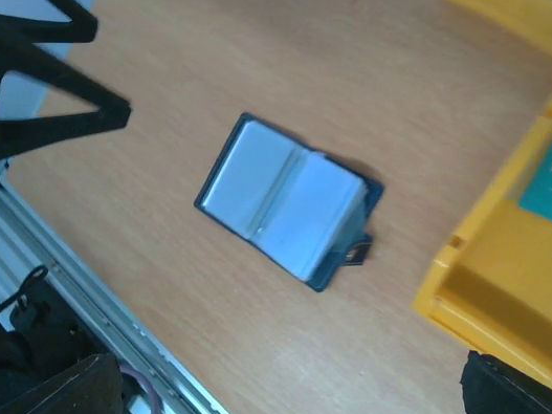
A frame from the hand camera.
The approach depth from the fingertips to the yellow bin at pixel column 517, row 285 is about 177 mm.
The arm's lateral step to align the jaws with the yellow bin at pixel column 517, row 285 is 162 mm right.
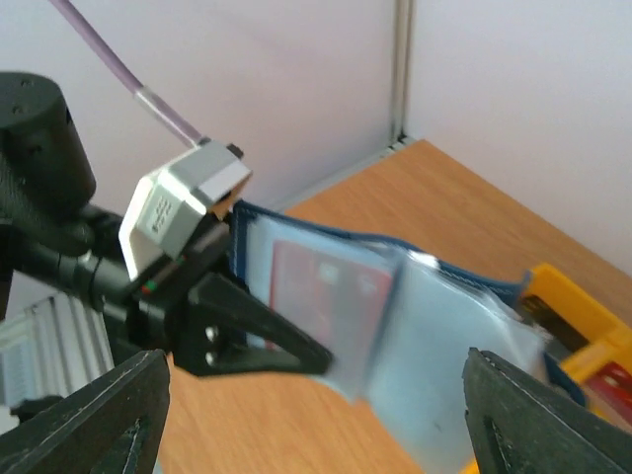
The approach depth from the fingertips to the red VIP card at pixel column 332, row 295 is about 78 mm.
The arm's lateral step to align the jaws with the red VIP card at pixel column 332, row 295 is 7 mm right.
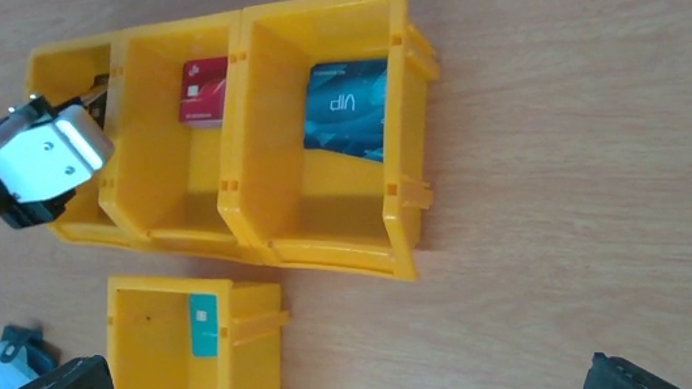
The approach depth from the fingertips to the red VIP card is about 360 mm.
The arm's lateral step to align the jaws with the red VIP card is 126 mm left.
